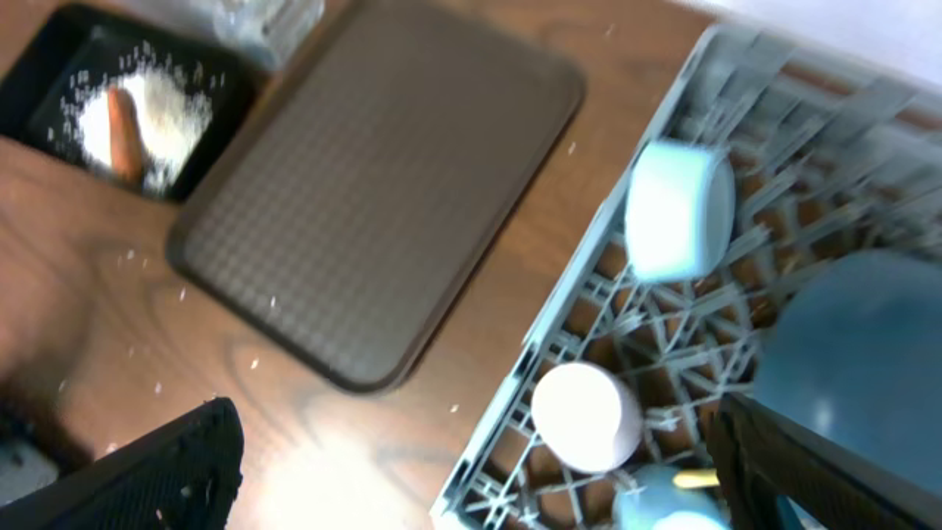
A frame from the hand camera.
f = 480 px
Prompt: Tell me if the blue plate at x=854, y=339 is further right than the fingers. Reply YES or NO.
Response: YES

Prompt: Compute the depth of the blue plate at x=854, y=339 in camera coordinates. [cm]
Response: Estimated at 29 cm.

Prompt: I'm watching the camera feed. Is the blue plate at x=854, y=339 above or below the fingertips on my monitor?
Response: The blue plate at x=854, y=339 appears above the fingertips in the photo.

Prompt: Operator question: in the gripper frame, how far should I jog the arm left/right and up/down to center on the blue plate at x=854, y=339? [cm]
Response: Go 24 cm to the right and 9 cm down.

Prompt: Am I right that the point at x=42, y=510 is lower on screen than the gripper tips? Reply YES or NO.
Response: YES.

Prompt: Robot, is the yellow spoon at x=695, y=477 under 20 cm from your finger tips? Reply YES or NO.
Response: NO

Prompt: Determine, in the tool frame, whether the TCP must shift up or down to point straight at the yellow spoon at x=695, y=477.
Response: Shift down.

